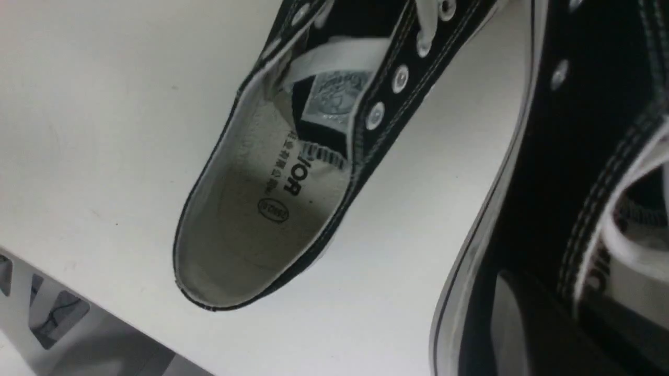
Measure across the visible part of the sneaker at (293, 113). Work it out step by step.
True span: about 6.0 cm
Edges: (245, 79), (373, 171)
Span in pixels = sqrt((373 - 245)^2 + (171 - 79)^2) = 158 px
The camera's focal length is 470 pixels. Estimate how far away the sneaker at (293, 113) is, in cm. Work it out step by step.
Depth = focal length * true span / span in pixels = 470 * 6.0 / 158 = 17.8 cm
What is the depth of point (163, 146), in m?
0.271
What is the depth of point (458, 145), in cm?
24.3
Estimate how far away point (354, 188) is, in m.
0.186
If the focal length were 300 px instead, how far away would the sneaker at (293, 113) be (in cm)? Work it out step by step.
Depth = focal length * true span / span in pixels = 300 * 6.0 / 158 = 11.4 cm
